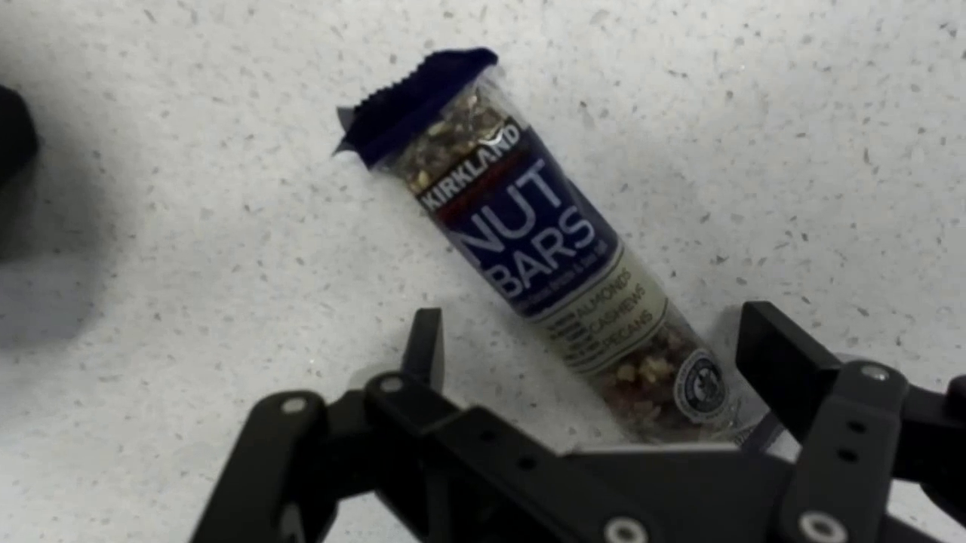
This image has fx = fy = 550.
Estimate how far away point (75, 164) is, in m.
0.159
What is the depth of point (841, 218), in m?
0.152
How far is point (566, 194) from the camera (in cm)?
14.1
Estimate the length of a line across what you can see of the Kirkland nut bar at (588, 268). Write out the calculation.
Actual span ~ 13.6 cm
Endpoints: (397, 83), (735, 411)
Span in the image = sqrt((735 - 397)**2 + (411 - 83)**2) = 471 px
